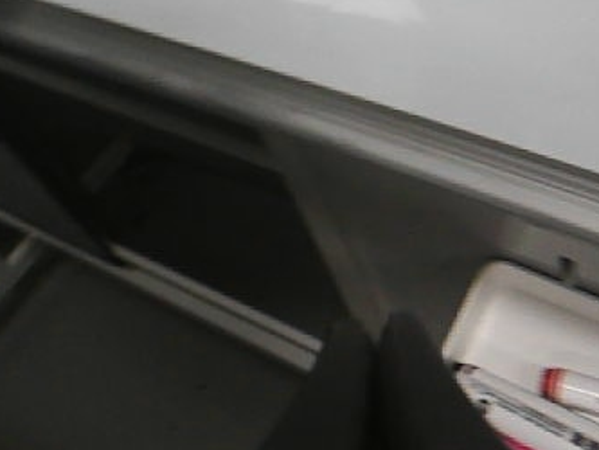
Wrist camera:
Question: Find out if the spot at [141, 324] is farther than 2000 millimetres from the camera
Return JSON.
Answer: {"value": false}

Question: How much further from the camera does the spot at [425, 310] appear to be than the spot at [375, 54]? Answer in mm. Return JSON.
Answer: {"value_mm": 241}

Question: What's the distance to the spot at [464, 407] from the camera position? Answer in mm. Return JSON.
Answer: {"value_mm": 90}

Question: If you measured from the camera, would the spot at [448, 166] or the spot at [107, 400] be closer? Return JSON.
Answer: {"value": "spot at [448, 166]"}

Question: Distance, the spot at [375, 54] to the spot at [107, 400]? Answer in mm. Return JSON.
Answer: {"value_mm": 1167}

Question: what depth is the spot at [20, 305] at
Answer in mm. Return JSON.
Answer: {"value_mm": 1476}

